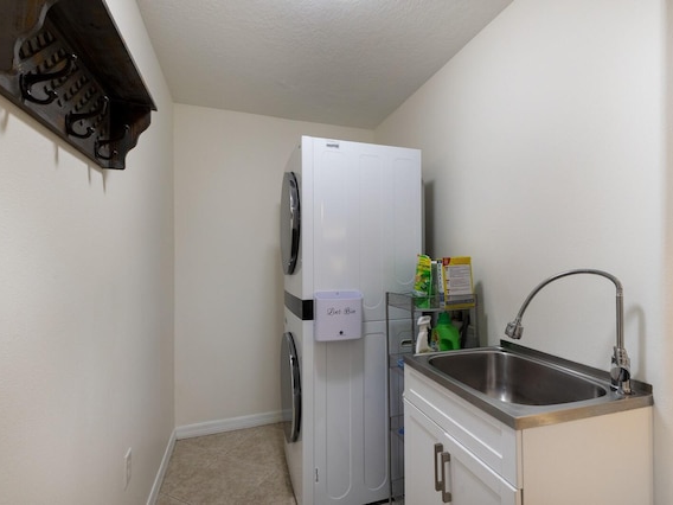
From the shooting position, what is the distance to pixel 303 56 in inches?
79.6

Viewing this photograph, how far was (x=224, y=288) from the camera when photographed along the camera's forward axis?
2760mm

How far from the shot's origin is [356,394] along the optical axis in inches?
70.9

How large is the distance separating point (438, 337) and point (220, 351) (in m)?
1.82

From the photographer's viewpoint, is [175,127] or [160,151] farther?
[175,127]

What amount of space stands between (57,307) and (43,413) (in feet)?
0.84

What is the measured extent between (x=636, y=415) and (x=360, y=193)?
140cm

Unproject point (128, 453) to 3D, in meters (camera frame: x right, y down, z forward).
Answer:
(-0.89, 0.86, 1.47)

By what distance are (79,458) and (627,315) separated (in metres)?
1.77

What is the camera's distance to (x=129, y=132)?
1253mm

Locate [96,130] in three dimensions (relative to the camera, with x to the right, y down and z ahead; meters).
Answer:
(-0.79, -0.40, 1.13)

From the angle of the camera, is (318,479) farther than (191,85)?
No

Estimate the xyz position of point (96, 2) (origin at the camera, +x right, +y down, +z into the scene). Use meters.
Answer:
(-0.54, -0.57, 0.78)

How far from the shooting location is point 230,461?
7.61 feet

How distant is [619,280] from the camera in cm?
107

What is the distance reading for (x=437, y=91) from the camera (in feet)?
7.12

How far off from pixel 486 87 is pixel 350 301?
4.43ft

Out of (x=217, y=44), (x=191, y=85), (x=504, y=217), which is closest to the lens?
(x=504, y=217)

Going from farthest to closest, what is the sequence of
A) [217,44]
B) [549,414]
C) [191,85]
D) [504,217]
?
[191,85], [217,44], [504,217], [549,414]

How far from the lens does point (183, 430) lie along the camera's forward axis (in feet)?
8.62

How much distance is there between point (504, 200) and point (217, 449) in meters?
2.54

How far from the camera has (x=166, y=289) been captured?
92.3 inches

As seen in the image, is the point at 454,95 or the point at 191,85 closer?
the point at 454,95
